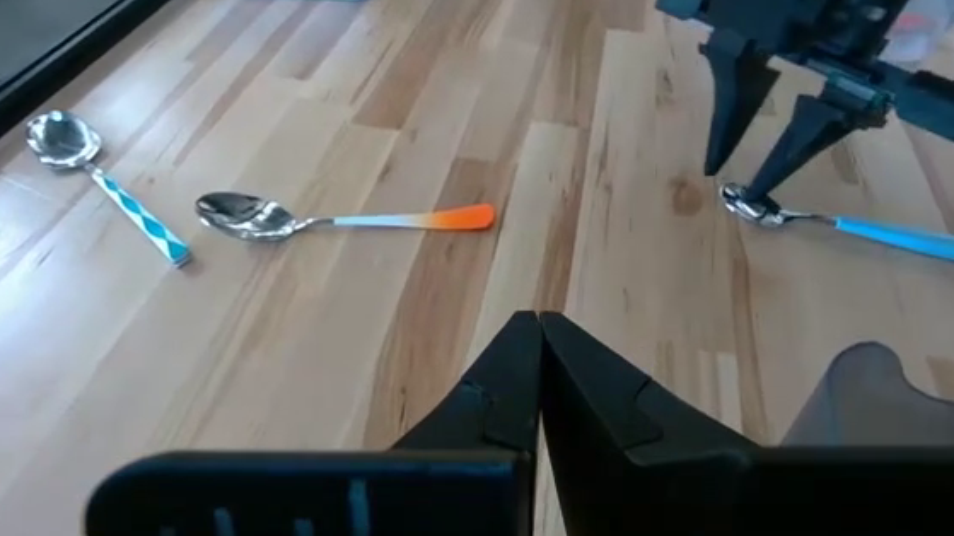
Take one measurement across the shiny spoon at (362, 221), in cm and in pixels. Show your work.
Real span ≈ 16.2 cm
Endpoints: (198, 213), (482, 228)
Apparent span = √((482 − 198)² + (228 − 213)²) = 284 px
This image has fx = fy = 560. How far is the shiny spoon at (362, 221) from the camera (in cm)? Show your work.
Depth = focal length × real span / apparent span = 560 × 16.2 / 284 = 31.9 cm
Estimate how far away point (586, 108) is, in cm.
40.7
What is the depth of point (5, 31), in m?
2.217
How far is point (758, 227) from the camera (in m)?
0.330
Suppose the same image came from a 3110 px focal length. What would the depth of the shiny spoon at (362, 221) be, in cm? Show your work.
Depth = focal length × real span / apparent span = 3110 × 16.2 / 284 = 177.4 cm
